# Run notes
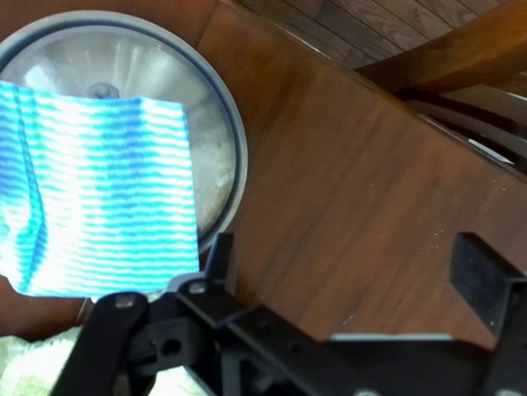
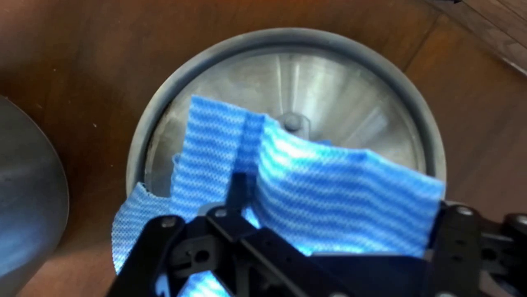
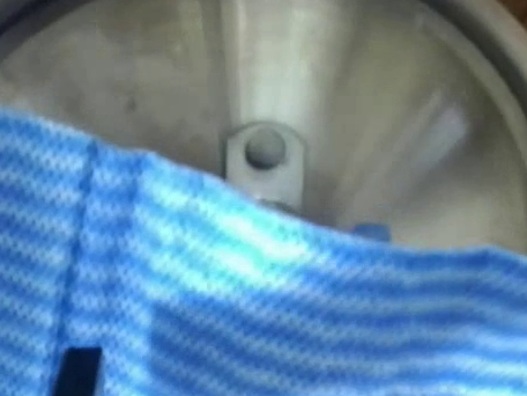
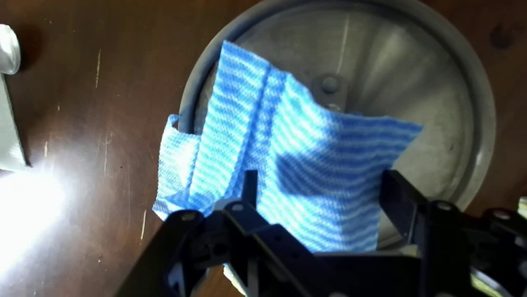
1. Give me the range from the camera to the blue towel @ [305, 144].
15.4 centimeters
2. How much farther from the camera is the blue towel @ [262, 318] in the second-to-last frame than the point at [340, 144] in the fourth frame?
2.5 centimeters
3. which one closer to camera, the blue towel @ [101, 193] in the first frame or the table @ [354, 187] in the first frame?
the blue towel
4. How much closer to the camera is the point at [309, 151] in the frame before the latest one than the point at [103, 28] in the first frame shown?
6.2 centimeters
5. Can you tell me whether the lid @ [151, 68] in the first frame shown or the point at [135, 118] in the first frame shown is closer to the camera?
the point at [135, 118] in the first frame shown
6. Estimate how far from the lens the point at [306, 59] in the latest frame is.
23.9 centimeters
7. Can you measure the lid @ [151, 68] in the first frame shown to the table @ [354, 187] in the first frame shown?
17.9 centimeters
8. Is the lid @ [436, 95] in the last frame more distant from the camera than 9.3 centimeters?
yes
